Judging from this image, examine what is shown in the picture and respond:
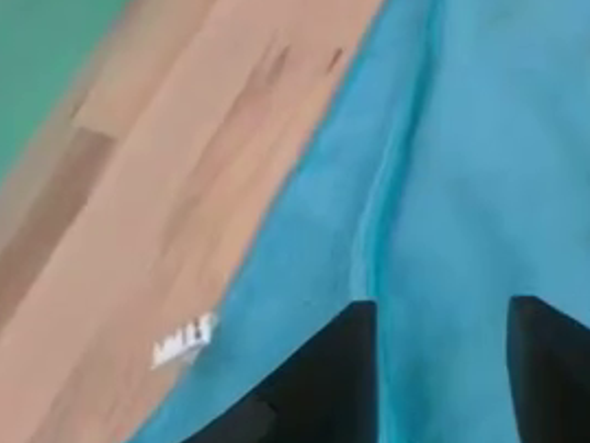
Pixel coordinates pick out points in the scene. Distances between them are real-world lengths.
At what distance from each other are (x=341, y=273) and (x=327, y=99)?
0.09 metres

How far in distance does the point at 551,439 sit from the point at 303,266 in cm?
20.4

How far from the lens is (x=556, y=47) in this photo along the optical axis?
0.29 meters

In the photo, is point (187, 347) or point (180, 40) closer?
point (187, 347)

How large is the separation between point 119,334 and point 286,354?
0.249ft

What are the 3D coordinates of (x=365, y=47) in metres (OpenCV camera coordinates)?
(0.033, -0.081, 0.329)

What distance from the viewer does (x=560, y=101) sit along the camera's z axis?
281mm

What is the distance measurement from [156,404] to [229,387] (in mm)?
31

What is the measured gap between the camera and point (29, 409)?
301mm

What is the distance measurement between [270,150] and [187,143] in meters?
0.04

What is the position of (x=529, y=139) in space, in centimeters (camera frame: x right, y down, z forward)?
(9.5, -3.3, 27.8)

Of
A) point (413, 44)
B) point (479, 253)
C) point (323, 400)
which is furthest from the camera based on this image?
point (413, 44)

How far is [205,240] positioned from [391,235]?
0.271 ft

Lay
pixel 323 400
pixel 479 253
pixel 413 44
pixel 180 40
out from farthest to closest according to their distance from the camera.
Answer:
pixel 180 40, pixel 413 44, pixel 479 253, pixel 323 400

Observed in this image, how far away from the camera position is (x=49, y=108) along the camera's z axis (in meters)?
0.38

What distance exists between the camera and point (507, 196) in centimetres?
26.9

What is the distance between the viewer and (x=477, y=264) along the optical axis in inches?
10.26

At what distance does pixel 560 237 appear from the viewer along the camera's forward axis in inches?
10.02

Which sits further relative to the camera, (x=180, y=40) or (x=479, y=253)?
(x=180, y=40)

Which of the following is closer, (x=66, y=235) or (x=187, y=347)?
(x=187, y=347)

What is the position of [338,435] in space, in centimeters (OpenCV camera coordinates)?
(0.4, 2.0, 6.7)

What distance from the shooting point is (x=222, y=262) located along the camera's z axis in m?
0.30

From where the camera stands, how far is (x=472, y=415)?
0.24 m
